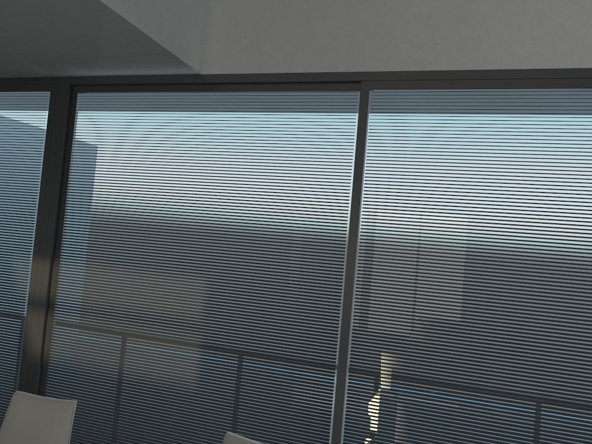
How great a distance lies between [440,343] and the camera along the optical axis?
2.57m

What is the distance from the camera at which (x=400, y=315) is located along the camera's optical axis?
2641 mm

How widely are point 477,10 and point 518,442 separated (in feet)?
7.05

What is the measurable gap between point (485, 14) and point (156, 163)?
202 cm

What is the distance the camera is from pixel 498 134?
2563 millimetres

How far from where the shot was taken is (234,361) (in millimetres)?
2915

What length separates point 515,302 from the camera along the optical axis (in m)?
2.48

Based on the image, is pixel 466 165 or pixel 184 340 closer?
pixel 466 165

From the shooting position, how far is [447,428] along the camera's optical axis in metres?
2.54

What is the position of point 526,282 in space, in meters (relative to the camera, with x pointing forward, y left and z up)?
(2.48, -1.11, -0.29)

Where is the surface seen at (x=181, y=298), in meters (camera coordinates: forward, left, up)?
(3.04, 0.68, -0.45)

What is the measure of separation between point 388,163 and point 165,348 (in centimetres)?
167

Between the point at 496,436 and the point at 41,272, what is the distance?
2.84 meters

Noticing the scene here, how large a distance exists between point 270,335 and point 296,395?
0.35 m

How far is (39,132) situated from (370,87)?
2.21m

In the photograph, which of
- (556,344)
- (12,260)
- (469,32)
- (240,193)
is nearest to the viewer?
(556,344)

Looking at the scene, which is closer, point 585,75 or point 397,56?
point 585,75

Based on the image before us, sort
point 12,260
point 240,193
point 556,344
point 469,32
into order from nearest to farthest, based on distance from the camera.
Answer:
point 556,344 → point 469,32 → point 240,193 → point 12,260

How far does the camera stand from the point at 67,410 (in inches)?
87.8

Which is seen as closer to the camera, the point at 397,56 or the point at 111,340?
the point at 397,56

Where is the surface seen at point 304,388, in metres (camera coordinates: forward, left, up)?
(2.76, -0.05, -0.90)

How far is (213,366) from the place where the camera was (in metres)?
2.92

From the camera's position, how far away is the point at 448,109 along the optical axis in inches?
104
